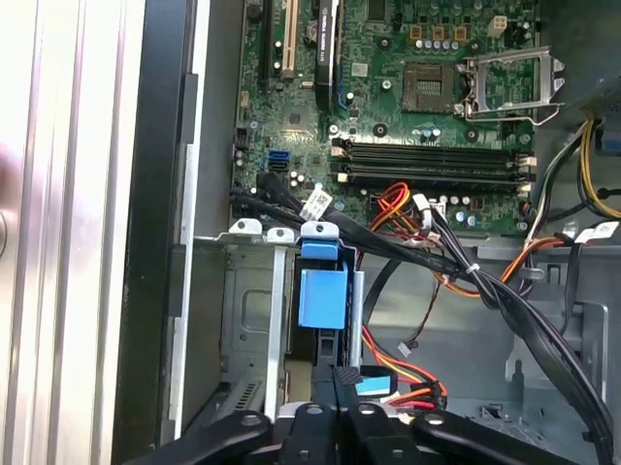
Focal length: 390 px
What depth would a depth sensor at the camera report for pixel (48,357)? Reply in plain English. Answer: 34.1 centimeters from the camera.
Depth to pixel (381,329), please. Reply in plain English. Answer: About 32.8 centimeters from the camera.
Give me the range from the camera to pixel (528,62). Reply in plain English. Answer: Pixel (528,62) sits about 31.5 centimeters away.
the depth at pixel (98,378)? Reply in plain English. Answer: Somewhere near 34.0 centimeters.
In three-dimensional space, how far apart are pixel (381,329) and pixel (98,378)? Reply in plain English. Answer: About 25.4 centimeters, straight-line.
I want to know how far pixel (357,96) is from the camera. Reply in plain English. Answer: Approximately 32.1 centimeters.
